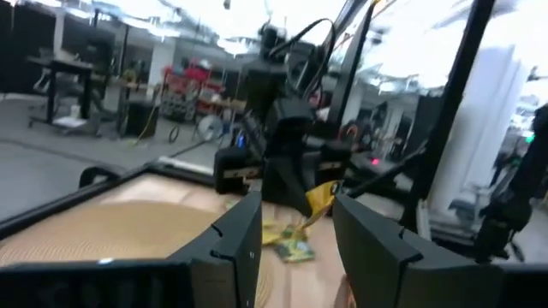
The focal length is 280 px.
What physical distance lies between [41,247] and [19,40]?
428.3cm

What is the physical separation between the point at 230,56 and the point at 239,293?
4.190 meters

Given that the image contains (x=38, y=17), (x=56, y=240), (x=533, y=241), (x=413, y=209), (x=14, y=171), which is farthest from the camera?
(x=38, y=17)

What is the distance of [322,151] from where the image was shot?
339 mm

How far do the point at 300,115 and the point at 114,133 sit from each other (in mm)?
3563

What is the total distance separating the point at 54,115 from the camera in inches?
128.10

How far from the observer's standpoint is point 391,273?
6.5 cm

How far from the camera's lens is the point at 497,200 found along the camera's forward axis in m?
0.723

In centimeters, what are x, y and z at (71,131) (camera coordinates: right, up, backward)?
(-222.7, 27.4, -298.3)

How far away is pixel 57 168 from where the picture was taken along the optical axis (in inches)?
85.85

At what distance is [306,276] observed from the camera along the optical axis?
0.371 metres

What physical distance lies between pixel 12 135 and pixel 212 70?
2.332 meters

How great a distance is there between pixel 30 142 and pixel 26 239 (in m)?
2.944

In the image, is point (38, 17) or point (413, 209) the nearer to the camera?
point (413, 209)

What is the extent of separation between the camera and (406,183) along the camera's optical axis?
2.574 ft

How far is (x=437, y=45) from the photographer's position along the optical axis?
286.7cm

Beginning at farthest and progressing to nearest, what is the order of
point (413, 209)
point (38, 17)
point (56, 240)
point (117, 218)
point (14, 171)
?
point (38, 17), point (14, 171), point (413, 209), point (117, 218), point (56, 240)

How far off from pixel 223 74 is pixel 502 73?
3295mm

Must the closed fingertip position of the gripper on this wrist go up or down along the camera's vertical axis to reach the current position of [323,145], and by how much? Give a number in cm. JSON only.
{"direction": "up", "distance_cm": 3.3}

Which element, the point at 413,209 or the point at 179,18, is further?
the point at 179,18

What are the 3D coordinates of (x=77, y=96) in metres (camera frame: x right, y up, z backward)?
(-2.553, 0.774, -3.522)

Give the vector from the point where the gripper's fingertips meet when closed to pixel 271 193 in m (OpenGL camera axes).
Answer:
(-0.015, -0.024, -0.212)

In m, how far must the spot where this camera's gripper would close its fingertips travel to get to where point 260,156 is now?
0.231

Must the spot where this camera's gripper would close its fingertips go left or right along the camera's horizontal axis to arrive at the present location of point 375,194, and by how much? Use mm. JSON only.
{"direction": "right", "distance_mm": 260}

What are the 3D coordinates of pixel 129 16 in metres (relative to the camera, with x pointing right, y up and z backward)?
(-1.969, 1.878, -3.684)

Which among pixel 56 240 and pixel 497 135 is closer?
pixel 56 240

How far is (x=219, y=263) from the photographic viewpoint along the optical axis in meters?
0.055
